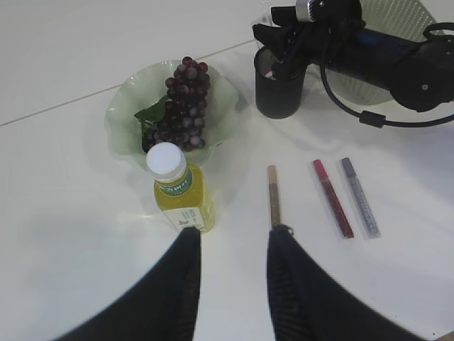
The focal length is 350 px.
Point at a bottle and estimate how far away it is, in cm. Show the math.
Pixel: (181, 195)
Edges: (155, 197), (204, 180)
Size in pixels = √((204 - 155)² + (197 - 180)²) = 52 px
True size ≈ 6.1 cm
Depth = focal length × true size / size in pixels = 350 × 6.1 / 52 = 41.1 cm
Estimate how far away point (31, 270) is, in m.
0.53
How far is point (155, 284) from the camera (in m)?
0.08
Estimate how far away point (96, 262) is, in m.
0.53
